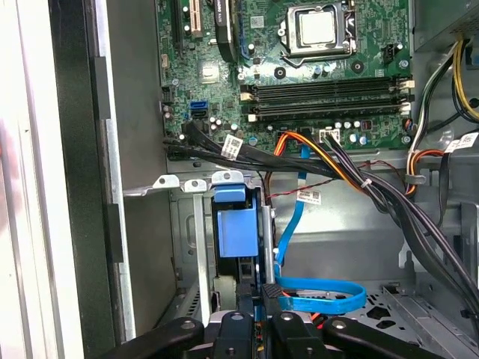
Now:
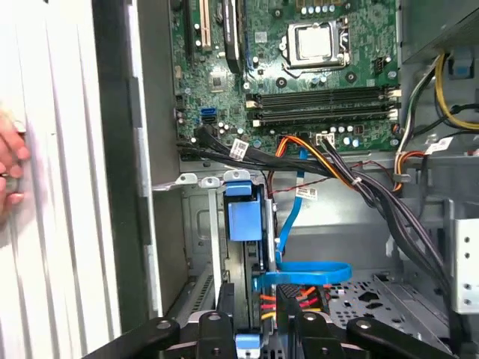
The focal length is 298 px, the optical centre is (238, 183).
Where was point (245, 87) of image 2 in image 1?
[240, 77]
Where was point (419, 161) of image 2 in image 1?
[436, 160]
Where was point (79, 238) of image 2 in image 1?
[57, 245]
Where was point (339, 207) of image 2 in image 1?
[344, 212]
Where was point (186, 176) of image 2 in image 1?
[166, 179]
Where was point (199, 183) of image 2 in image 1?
[182, 187]
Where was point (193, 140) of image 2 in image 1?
[181, 137]
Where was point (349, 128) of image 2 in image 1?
[356, 123]
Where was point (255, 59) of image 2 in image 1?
[251, 46]
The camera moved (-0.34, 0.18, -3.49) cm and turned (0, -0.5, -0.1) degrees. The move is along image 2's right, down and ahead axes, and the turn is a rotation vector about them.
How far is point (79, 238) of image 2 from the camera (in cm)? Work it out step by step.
In image 1: (57, 245)
Lens distortion: small
Corrected for the turn = (57, 245) rotated by (0, 0.5, 0.1) degrees = (60, 244)
Parallax in x = 60 - 79 = -19 px
Pixels from centre = 60 - 238 = -178 px
Depth = (focal length * move right - pixels from centre * move ahead) / parallax = (298 * (-0.34) - (-178) * (-3.49)) / (-19) = (-101.32 - 621.22) / (-19) = -722.54 / (-19) = 38.0 cm
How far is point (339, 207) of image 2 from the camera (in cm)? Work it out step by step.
In image 1: (344, 212)
Lens distortion: small
Corrected for the turn = (344, 212) rotated by (0, 0.5, 0.1) degrees = (347, 212)
Parallax in x = 347 - 339 = 8 px, too small to triangulate
Estimated depth: about 35.1 cm
